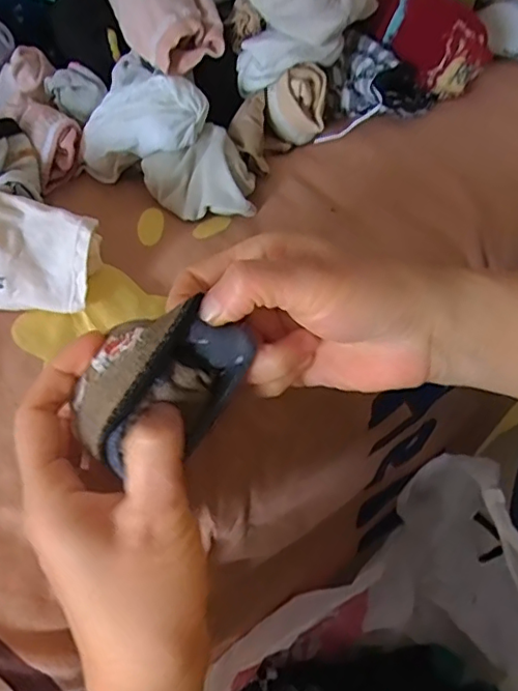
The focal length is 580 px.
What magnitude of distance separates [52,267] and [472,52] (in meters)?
0.334

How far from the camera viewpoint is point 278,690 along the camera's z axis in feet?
1.830

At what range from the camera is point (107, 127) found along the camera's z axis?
384 millimetres

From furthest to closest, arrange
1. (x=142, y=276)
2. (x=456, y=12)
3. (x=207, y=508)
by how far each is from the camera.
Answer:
1. (x=456, y=12)
2. (x=142, y=276)
3. (x=207, y=508)

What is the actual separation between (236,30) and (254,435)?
0.916 feet

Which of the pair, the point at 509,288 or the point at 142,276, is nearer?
the point at 509,288

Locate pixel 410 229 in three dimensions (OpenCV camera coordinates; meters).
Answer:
(0.101, -0.078, 0.392)

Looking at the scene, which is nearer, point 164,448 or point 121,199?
point 164,448

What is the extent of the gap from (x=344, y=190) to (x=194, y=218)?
0.110 m

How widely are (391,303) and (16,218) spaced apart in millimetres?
206

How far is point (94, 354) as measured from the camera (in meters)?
0.255

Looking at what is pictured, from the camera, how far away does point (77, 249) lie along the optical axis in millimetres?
309

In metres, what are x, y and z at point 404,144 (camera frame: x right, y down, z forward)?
(0.106, -0.148, 0.423)

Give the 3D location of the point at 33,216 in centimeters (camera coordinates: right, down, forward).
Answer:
(-12.5, -7.2, 31.0)

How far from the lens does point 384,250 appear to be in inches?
15.14

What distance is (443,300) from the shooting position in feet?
0.839

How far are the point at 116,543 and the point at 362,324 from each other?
0.425 ft

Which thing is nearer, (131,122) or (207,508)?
(207,508)

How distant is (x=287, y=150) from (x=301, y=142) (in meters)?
0.013

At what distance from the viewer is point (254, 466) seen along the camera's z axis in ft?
1.083

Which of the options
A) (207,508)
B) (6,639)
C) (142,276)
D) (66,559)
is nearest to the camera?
(66,559)

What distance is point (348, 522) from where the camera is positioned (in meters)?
0.528

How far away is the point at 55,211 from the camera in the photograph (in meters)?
0.309
